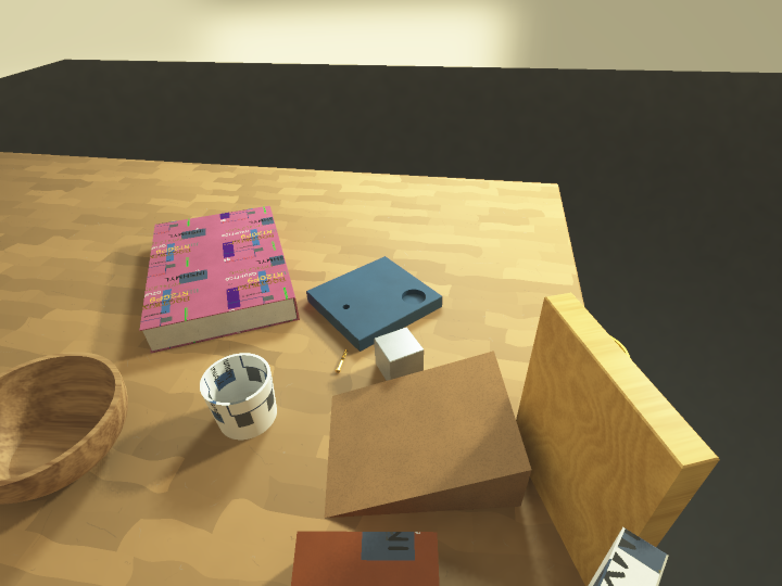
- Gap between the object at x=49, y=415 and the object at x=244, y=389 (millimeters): 56 mm
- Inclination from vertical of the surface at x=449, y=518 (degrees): 90°
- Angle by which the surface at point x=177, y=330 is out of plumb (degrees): 1°
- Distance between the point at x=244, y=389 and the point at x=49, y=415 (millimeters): 155 mm
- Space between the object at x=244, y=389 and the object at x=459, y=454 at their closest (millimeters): 44 mm
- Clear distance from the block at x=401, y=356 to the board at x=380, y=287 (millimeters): 21 mm
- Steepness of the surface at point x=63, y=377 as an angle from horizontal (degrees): 72°
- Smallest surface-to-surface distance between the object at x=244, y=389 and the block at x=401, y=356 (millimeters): 91 mm
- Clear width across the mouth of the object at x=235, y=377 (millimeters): 47 mm
